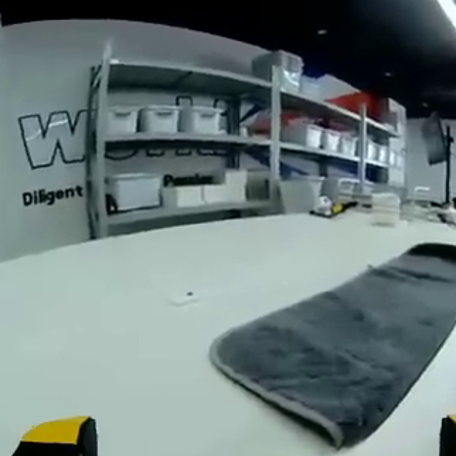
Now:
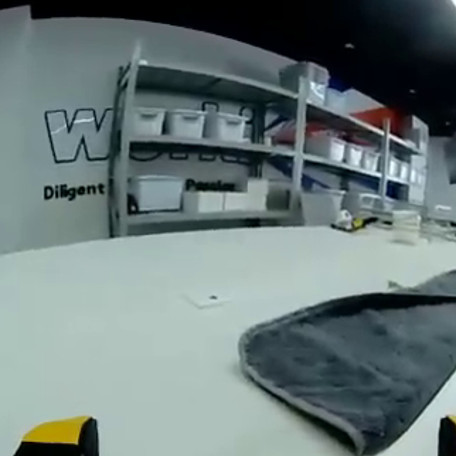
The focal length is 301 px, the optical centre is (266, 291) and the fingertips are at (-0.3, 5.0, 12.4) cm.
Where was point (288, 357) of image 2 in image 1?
[263, 350]
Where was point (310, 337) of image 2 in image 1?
[286, 328]
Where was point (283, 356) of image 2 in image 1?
[259, 349]
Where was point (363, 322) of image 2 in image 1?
[340, 308]
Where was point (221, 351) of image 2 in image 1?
[199, 349]
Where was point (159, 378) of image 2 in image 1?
[139, 380]
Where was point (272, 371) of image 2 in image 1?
[247, 366]
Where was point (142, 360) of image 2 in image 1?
[122, 362]
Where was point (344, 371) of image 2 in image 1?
[321, 361]
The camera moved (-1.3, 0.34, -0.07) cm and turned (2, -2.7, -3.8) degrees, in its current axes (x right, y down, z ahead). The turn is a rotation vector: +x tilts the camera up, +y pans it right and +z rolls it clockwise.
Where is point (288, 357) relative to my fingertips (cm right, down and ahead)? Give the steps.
Match in image 1: (263, 350)
Lens distortion: small
Corrected for the turn = (263, 350) rotated by (-2, 2.7, 3.8) degrees = (273, 361)
Parallax in x = 273 − 288 = -15 px
Pixels from centre = 273 − 266 = 7 px
Depth = (focal length × move right − pixels from centre × move ahead) / parallax = (301 × (-1.3) − 7 × (-0.07)) / (-15) = (-391.3 − (-0.49)) / (-15) = -390.81 / (-15) = 26.1 cm
Right of the camera ≈ 1.9 cm
Down from the camera ≈ 5.9 cm
From the fingertips = (right, down, depth) − fingertips = (1.9, 5.9, 26.1) − (-0.3, 5.0, 12.4) = (2.2, 0.9, 13.7) cm
Between the fingers? no
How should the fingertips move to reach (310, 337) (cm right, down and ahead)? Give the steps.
Match in image 1: (286, 328)
Lens distortion: too large to triangulate
Depth by eye ≈ 30.7 cm
Right of the camera ≈ 4.6 cm
Down from the camera ≈ 4.8 cm
From the fingertips = (right, down, depth) − fingertips = (4.6, 4.8, 30.7) − (-0.3, 5.0, 12.4) = (4.9, -0.2, 18.3) cm
Between the fingers? no
